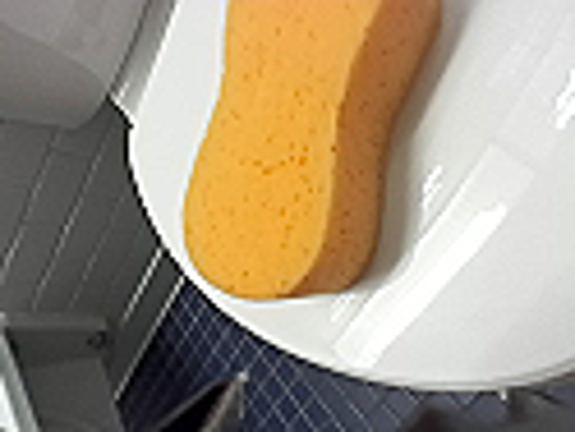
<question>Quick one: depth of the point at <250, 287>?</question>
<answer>It's 22.7 centimeters away.</answer>
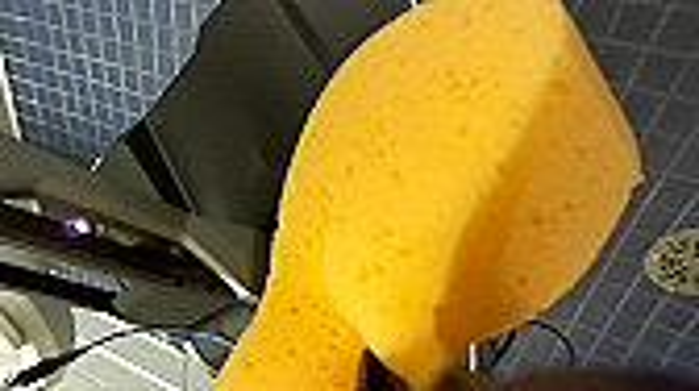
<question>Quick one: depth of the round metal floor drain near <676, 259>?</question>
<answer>It's 57.3 centimeters away.</answer>
